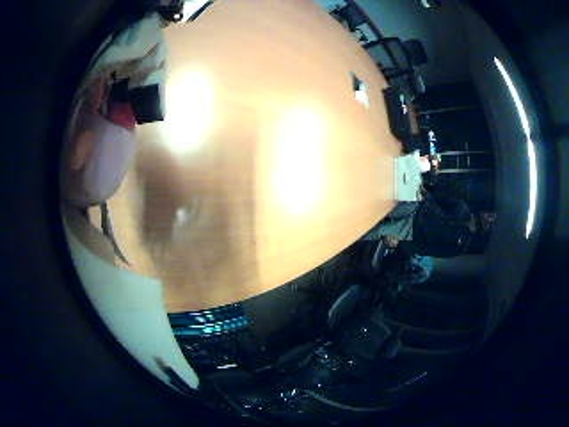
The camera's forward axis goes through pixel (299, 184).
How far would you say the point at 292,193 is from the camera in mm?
290

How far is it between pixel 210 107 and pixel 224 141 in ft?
0.218

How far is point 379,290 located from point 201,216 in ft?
7.211

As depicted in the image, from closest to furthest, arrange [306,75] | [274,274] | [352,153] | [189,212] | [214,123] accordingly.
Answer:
[189,212]
[214,123]
[274,274]
[306,75]
[352,153]

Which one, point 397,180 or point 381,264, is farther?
point 381,264

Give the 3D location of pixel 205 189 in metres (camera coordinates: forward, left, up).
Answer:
(0.181, 0.151, -0.012)

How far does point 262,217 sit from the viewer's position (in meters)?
0.245

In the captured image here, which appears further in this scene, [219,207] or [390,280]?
[390,280]

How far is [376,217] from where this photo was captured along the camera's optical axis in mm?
634

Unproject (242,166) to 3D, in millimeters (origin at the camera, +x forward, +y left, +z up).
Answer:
(221, 102, 28)

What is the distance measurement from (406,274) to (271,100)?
87.88 inches

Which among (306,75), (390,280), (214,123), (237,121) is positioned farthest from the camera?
(390,280)

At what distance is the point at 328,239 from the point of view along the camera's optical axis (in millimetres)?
373

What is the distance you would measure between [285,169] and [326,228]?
21.1 centimetres

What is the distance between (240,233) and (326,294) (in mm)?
1851

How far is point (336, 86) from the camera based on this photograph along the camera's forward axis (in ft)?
1.332

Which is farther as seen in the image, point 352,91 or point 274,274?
point 352,91

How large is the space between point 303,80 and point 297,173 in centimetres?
25.5

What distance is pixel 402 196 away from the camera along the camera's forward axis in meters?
0.836

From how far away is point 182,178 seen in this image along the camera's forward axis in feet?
0.517

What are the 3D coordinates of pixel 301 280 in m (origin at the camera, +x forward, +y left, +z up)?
(1.257, -0.005, -1.085)

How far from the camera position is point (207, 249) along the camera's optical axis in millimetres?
177

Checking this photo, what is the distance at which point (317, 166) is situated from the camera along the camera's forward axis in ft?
1.111
